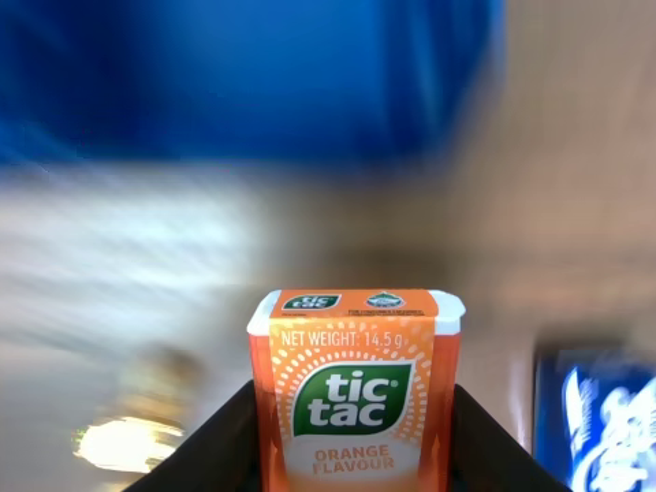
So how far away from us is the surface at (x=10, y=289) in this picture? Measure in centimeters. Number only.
16.0
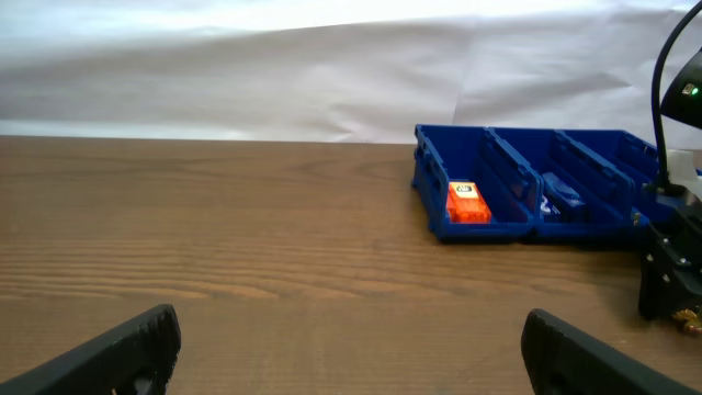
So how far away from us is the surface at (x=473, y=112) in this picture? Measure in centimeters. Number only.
60.2
